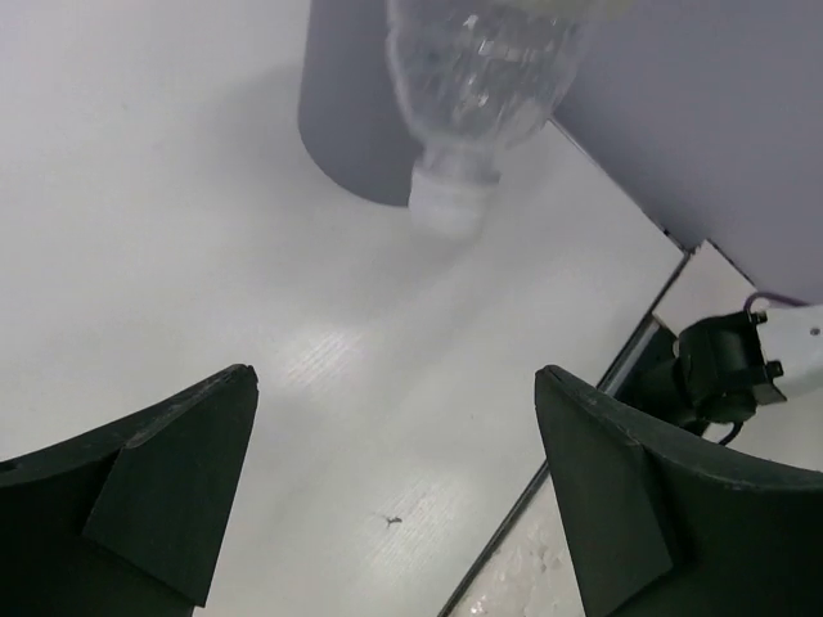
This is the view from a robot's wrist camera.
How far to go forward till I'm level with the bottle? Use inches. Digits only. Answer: 11.0
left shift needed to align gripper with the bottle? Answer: No.
